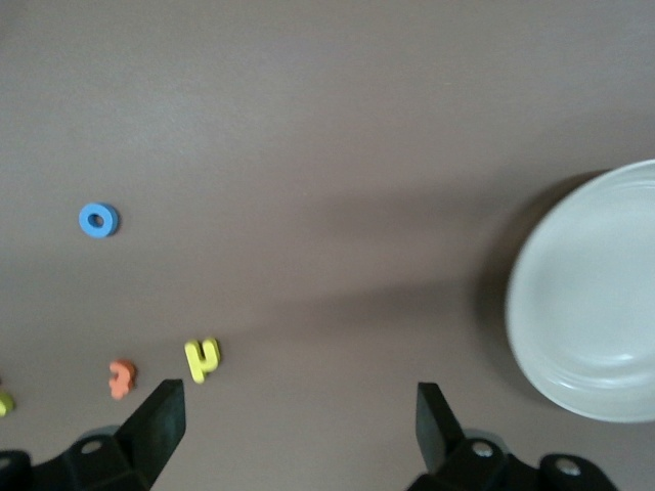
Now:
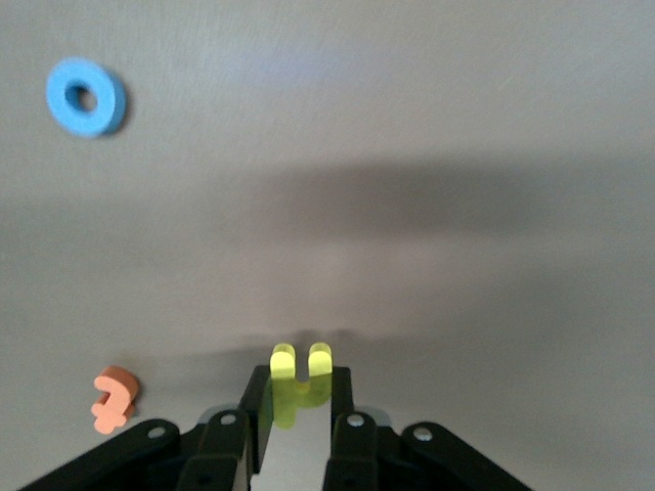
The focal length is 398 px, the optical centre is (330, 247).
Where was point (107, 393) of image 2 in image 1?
[117, 373]
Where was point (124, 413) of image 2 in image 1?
[127, 385]
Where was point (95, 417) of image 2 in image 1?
[111, 389]
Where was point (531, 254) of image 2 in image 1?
[336, 278]
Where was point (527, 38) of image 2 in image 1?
[310, 174]
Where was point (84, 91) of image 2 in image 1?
[97, 216]
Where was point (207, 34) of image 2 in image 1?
[155, 184]
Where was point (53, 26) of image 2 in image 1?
[81, 186]
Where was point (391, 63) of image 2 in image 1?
[246, 191]
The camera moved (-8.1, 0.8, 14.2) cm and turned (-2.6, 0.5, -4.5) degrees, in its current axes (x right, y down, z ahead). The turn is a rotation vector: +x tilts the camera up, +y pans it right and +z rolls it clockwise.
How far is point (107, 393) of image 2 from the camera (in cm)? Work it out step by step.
Match in image 1: (117, 373)
Lens distortion: small
Corrected for the turn = (117, 373) rotated by (2.6, -0.5, 4.5) degrees = (107, 337)
Parallax in y = 337 - 393 = -56 px
Pixels from centre = 337 - 247 = 90 px
Depth = (focal length × move down - pixels from centre × move ahead) / parallax = (398 × 0.8 - 90 × 14.2) / (-56) = (318.4 - 1278) / (-56) = -959.6 / (-56) = 17.1 cm
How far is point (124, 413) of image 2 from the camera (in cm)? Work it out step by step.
Match in image 1: (127, 385)
Lens distortion: small
Corrected for the turn = (127, 385) rotated by (2.6, -0.5, 4.5) degrees = (116, 349)
Parallax in y = 349 - 413 = -64 px
Pixels from centre = 349 - 247 = 102 px
Depth = (focal length × move down - pixels from centre × move ahead) / parallax = (398 × 0.8 - 102 × 14.2) / (-64) = (318.4 - 1448.4) / (-64) = -1130 / (-64) = 17.7 cm
